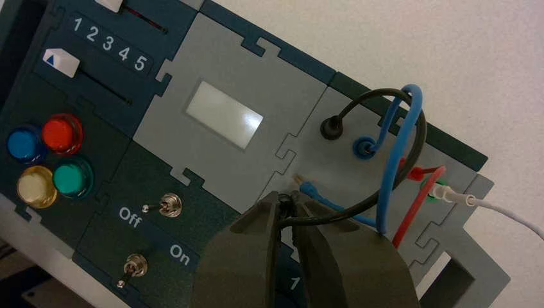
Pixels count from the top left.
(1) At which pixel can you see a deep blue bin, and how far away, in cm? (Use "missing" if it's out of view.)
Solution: missing
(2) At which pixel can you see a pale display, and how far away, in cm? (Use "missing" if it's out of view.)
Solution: 225,115, 18.3 cm
